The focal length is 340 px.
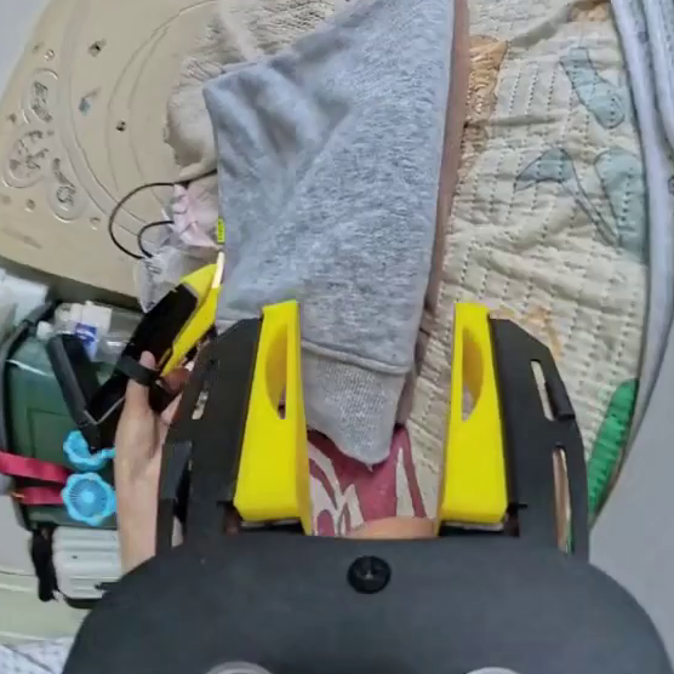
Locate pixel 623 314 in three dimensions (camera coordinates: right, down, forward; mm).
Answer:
(135, -8, 125)

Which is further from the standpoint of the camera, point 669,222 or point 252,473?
point 669,222

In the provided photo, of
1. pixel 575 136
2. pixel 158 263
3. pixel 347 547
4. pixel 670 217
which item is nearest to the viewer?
pixel 347 547

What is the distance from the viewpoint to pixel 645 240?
0.383ft

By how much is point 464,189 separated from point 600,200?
8.6 cm

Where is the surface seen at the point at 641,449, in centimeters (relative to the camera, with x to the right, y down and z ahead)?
(13.5, 5.4, 11.1)

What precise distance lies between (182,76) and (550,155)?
0.740m

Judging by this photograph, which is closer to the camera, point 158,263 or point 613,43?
point 613,43

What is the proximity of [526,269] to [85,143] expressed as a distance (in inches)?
41.50

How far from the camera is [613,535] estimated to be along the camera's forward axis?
11.2 centimetres

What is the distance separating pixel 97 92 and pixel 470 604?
3.717ft

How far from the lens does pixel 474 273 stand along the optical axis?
7.45 inches

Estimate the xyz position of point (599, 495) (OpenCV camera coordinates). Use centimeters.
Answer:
(12.4, 8.0, 12.5)

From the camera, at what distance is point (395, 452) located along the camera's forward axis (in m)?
0.212

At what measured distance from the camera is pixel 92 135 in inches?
27.06

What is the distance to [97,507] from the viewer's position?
0.550 meters

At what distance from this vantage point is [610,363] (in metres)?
0.130

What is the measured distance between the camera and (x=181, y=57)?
2.257ft

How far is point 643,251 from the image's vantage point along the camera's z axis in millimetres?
118

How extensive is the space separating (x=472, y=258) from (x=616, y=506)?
0.157m

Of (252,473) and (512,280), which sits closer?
(252,473)

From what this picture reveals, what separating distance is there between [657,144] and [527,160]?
0.079m

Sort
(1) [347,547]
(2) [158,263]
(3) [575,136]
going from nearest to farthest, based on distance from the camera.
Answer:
(1) [347,547] < (3) [575,136] < (2) [158,263]
